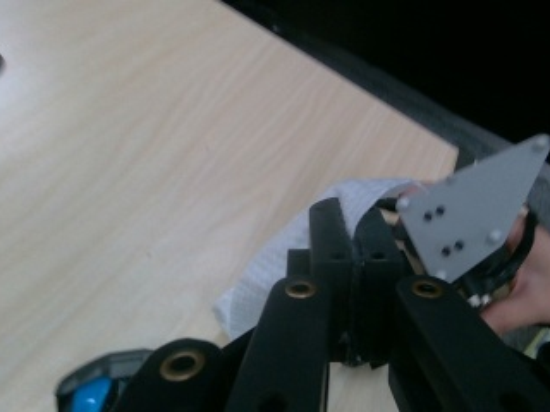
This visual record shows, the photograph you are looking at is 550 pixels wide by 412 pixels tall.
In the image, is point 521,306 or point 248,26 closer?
point 521,306

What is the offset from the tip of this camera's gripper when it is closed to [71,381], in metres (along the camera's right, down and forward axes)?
(-0.128, 0.087, 0.096)

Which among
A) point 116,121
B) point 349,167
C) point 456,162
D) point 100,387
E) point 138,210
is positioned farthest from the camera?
point 456,162

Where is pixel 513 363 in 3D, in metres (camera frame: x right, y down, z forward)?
(0.034, 0.022, 0.050)

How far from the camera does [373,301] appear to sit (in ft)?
0.256

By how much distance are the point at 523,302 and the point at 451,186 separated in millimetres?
101

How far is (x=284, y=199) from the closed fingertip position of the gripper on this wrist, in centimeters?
22.3

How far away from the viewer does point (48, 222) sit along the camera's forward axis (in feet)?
0.934

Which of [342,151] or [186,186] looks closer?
[186,186]

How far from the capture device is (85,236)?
28.5cm

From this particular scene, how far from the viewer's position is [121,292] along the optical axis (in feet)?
0.884

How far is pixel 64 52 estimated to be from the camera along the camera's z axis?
0.370 meters

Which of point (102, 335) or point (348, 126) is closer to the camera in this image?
point (102, 335)

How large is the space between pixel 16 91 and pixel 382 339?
1.235 ft

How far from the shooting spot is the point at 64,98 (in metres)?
0.343

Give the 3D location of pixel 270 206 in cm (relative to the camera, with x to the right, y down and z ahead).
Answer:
(-0.3, 0.1, 32.8)

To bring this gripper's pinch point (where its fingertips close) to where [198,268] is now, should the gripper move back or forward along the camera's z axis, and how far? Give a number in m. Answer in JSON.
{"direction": "forward", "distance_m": 0.176}

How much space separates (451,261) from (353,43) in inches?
31.25

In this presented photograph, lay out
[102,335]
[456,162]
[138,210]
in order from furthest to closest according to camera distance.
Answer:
[456,162], [138,210], [102,335]

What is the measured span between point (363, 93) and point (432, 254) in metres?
0.283

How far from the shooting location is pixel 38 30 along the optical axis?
377mm

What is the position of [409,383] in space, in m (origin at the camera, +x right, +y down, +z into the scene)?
(0.025, 0.033, 0.068)

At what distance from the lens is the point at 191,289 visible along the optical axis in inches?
11.01

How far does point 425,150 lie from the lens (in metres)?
0.406

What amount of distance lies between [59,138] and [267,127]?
0.180 m

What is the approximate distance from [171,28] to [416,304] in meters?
0.435

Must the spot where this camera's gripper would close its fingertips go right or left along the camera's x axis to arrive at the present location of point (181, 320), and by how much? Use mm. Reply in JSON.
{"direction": "left", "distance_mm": 84}
